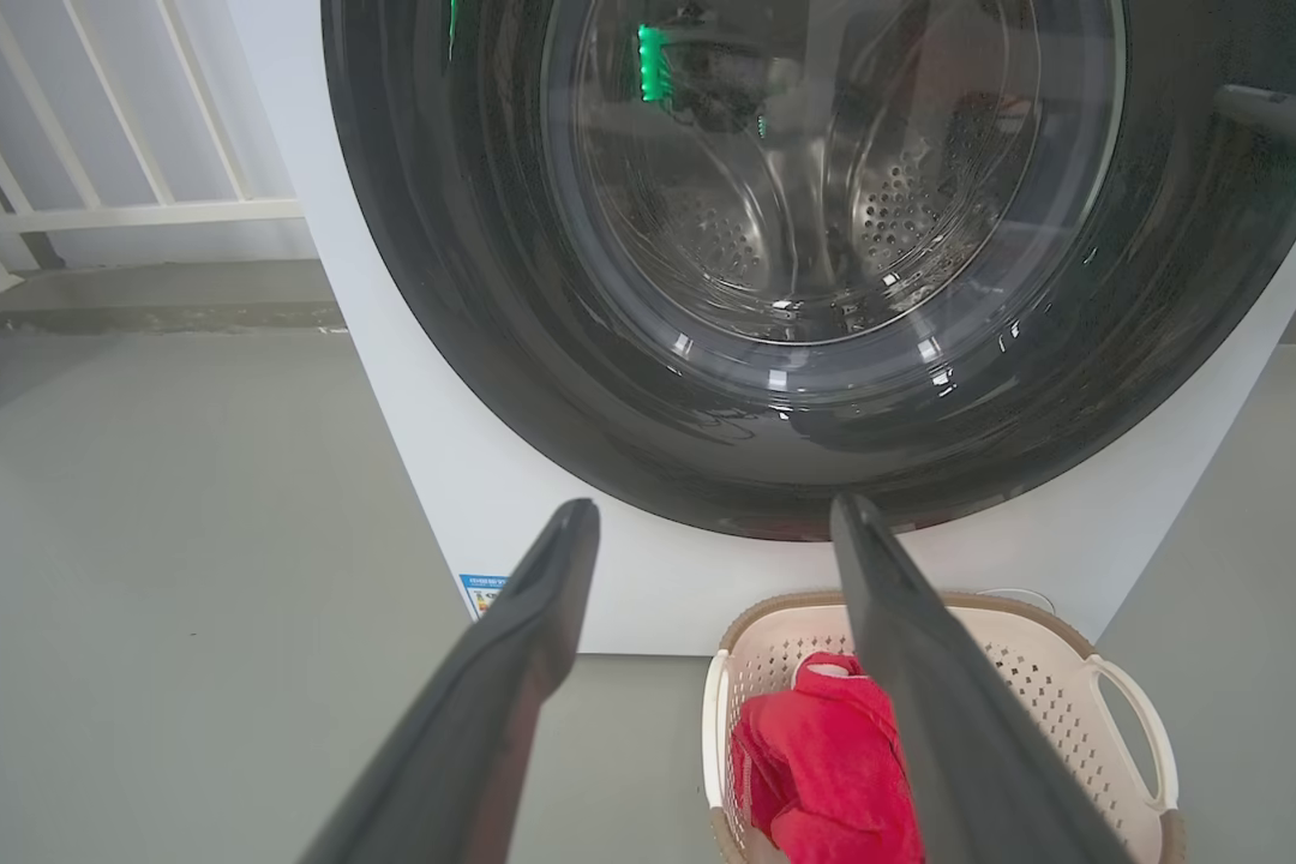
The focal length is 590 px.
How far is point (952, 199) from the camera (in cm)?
33.9
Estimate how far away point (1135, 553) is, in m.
0.459
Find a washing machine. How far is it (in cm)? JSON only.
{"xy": [689, 587], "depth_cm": 51.4}
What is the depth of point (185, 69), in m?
0.917
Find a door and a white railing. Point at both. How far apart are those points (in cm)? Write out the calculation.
Door: pixel (450, 300), depth ≈ 33.6 cm
White railing: pixel (90, 181), depth ≈ 104.3 cm
Difference across the image ≈ 109.3 cm
Depth difference = 104.3 − 33.6 = 70.7 cm
Total distance = √(difference across the image² + depth difference²) = √(109.3² + 70.7²) = 130.2 cm
